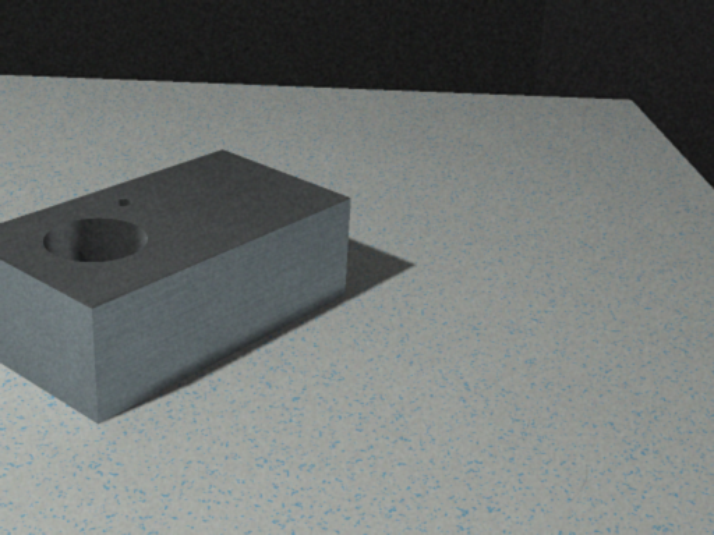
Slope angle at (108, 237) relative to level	90 deg
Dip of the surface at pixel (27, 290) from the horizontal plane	90 deg
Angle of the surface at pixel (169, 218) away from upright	90 deg
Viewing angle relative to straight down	63 deg
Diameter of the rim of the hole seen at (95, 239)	0.030 m
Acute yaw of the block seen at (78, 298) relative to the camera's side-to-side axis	51 deg
